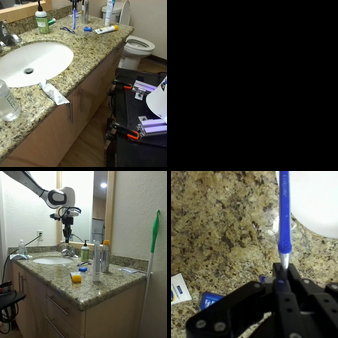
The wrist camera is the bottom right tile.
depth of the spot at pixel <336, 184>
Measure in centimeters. The depth is 32.1 cm.
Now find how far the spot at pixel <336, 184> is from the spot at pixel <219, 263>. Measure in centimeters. Close to 27.0 cm.
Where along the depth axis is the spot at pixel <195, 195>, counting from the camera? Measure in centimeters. Roughly 30.1 cm from the viewpoint.
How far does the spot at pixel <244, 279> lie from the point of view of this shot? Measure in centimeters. 35.0 cm or so.
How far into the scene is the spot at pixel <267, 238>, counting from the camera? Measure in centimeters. 32.8 cm, roughly.
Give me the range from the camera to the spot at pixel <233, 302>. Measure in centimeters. Its depth is about 10.0 cm.
